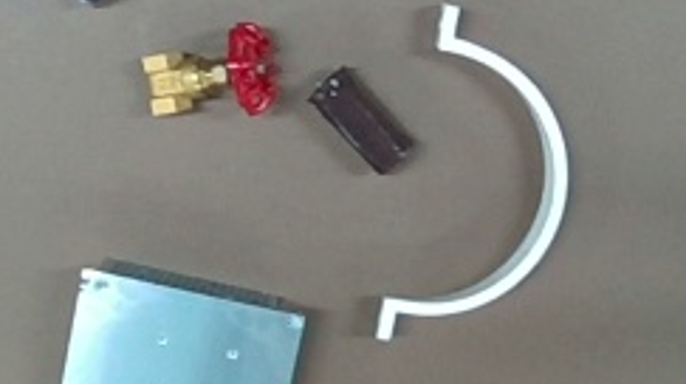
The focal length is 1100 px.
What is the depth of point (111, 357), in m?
0.632
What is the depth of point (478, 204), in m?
0.656
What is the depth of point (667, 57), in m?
0.641
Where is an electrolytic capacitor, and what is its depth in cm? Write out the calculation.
Position in the image: (362, 125)
Edge pixels: (324, 78), (403, 163)
Span in the image = √((403 - 324)² + (163 - 78)²) = 116 px
Physical span ≈ 6.6 cm
Distance = focal length × physical span / span in the image = 1100 × 6.6 / 116 = 62.6 cm
